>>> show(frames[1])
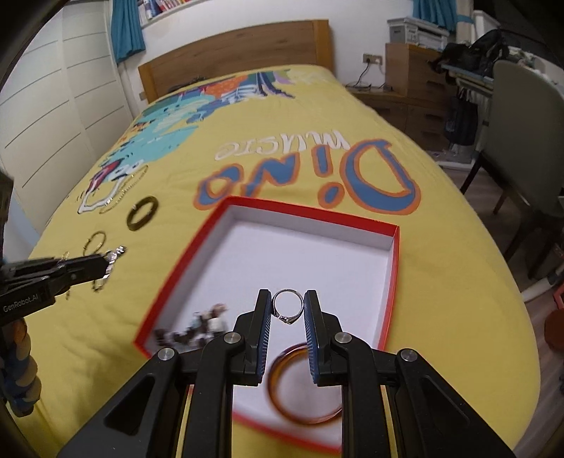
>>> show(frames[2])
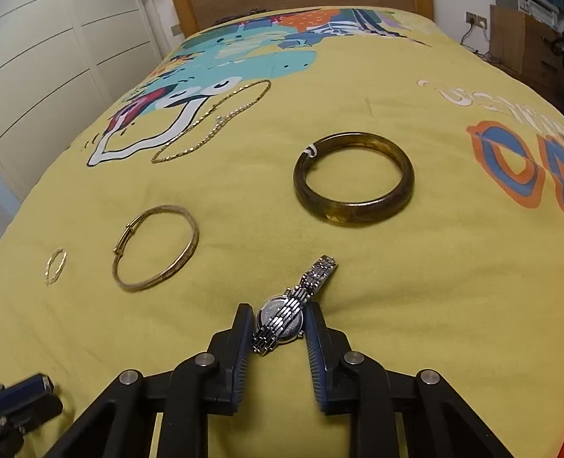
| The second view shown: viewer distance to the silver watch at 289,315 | 10.3 cm |
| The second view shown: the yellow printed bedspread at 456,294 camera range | 9.3 cm |
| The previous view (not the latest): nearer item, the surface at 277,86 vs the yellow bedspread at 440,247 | the yellow bedspread at 440,247 |
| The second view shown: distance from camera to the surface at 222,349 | 8.1 cm |
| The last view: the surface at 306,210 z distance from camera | 14.3 cm |
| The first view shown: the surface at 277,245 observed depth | 24.8 cm |
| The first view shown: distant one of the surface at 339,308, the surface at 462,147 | the surface at 462,147 |
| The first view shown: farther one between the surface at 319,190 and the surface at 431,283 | the surface at 319,190 |
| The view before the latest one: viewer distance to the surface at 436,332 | 15.4 cm |
